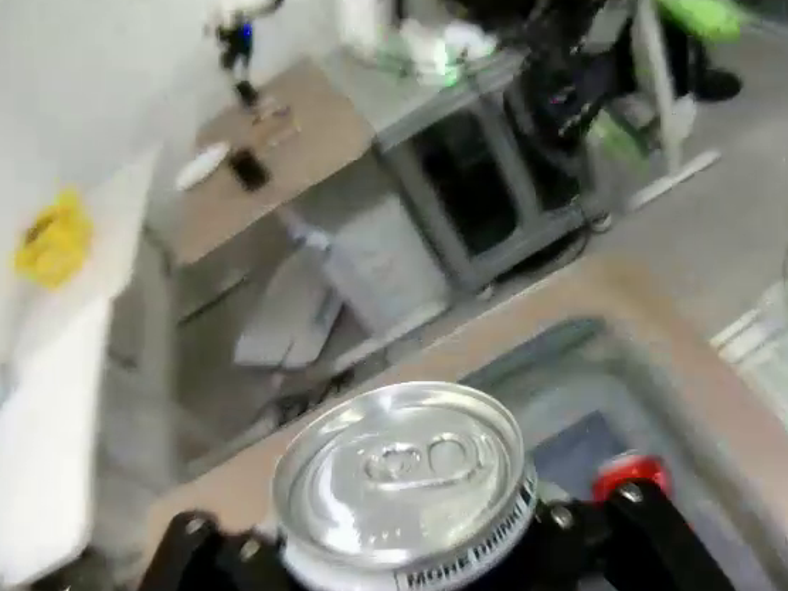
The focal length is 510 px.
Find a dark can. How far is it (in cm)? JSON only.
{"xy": [404, 495], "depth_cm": 10.7}
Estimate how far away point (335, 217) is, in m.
1.38
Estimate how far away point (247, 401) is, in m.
1.79
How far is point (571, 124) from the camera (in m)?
0.27
